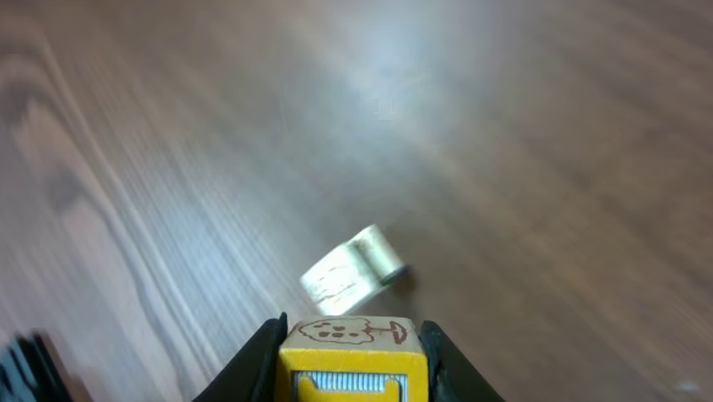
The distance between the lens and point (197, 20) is 345 mm.
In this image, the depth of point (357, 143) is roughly 280 mm.
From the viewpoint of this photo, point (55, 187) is 385 mm away.
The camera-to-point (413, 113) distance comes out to 269 mm.
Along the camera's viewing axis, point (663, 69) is 222 mm out.
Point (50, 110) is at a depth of 400 mm.
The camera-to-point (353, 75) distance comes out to 287 mm.
